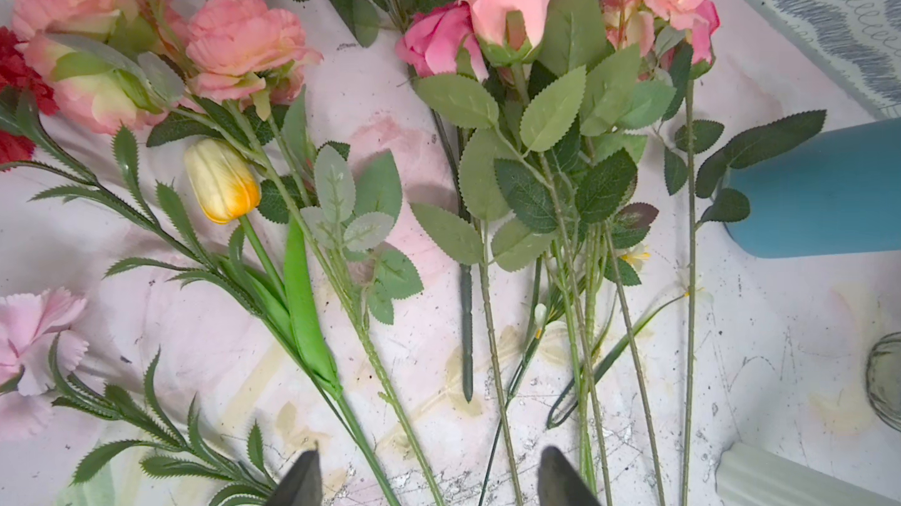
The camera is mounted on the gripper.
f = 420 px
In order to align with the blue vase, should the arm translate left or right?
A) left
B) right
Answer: B
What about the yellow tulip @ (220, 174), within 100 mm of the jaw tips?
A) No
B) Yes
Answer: A
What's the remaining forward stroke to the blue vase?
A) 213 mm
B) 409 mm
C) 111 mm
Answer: A
